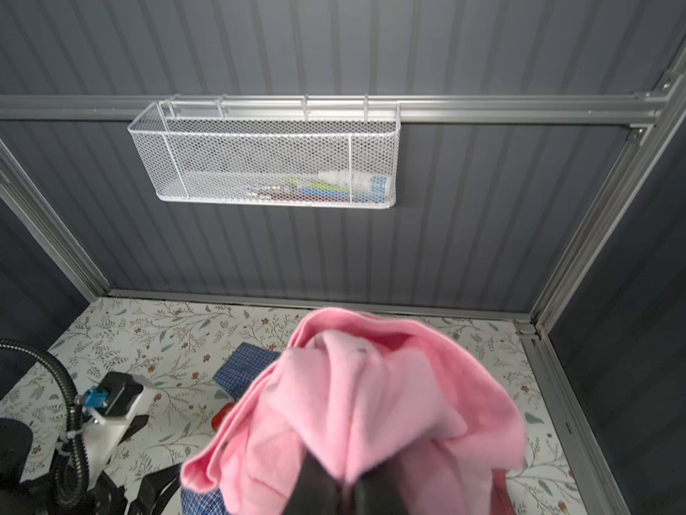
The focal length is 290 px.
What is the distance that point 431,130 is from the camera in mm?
479

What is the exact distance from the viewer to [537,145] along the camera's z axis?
0.473 metres

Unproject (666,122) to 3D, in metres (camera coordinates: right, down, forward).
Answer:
(0.462, -0.181, 0.399)

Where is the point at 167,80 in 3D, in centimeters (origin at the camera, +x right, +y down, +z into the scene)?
(-29.3, -27.8, 48.2)

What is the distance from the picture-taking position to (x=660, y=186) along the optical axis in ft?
1.387

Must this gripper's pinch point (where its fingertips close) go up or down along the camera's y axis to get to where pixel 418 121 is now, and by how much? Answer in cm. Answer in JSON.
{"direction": "up", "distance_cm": 25.2}

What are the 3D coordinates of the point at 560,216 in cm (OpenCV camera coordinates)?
(42.0, -7.4, 54.7)

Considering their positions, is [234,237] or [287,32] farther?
[234,237]

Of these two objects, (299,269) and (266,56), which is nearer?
(266,56)

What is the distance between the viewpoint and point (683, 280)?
0.387 metres

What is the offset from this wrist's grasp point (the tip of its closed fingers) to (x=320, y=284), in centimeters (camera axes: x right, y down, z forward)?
(-5.8, 1.7, 65.7)

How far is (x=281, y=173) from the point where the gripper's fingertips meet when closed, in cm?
38.3

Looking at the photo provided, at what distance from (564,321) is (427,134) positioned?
1.663 feet

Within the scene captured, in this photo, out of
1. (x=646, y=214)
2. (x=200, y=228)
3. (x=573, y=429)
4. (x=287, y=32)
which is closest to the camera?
(x=287, y=32)

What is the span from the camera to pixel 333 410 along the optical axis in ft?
0.239

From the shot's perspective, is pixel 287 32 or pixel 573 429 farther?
pixel 573 429

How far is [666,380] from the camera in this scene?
0.409 meters

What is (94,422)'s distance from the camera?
0.298m

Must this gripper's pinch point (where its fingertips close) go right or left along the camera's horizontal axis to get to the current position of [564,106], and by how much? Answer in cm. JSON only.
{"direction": "right", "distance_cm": 32.7}

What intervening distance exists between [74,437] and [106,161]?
1.700 feet

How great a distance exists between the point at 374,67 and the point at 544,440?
0.654 meters

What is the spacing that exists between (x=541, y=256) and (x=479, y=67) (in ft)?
1.304

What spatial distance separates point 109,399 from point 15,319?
0.630m

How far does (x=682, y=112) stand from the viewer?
387 mm

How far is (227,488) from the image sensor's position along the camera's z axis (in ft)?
0.345

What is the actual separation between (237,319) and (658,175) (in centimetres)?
84.6

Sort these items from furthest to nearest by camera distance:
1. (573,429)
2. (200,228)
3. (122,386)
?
(200,228) > (573,429) > (122,386)
